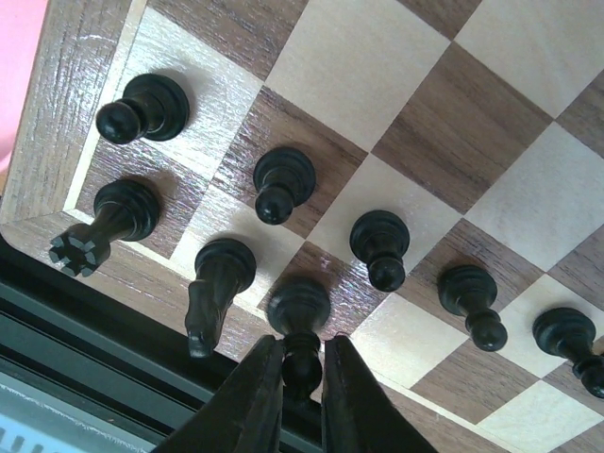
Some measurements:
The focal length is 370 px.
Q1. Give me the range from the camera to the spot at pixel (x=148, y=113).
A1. Close to 3.1 inches.

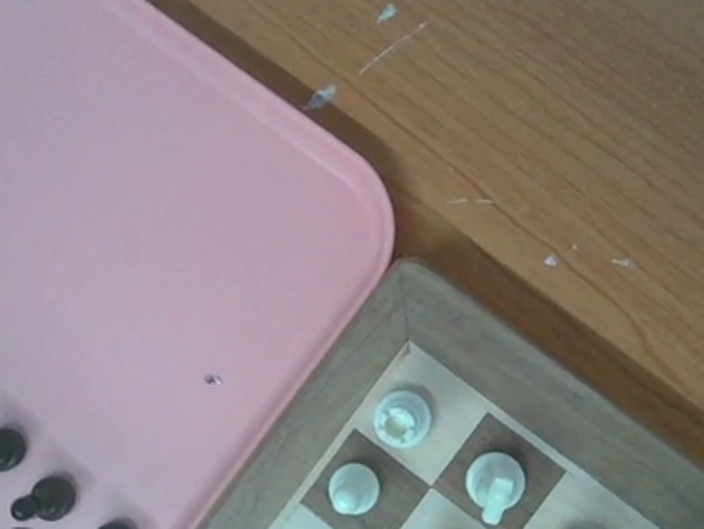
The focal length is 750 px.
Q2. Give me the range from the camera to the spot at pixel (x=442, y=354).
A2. Close to 9.2 inches.

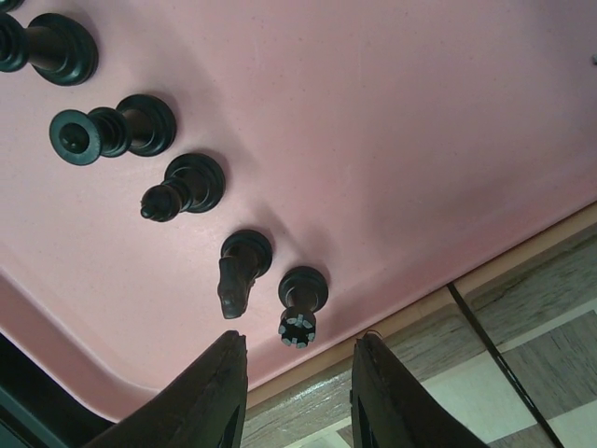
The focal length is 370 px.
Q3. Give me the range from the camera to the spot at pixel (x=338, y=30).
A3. Close to 4.0 inches.

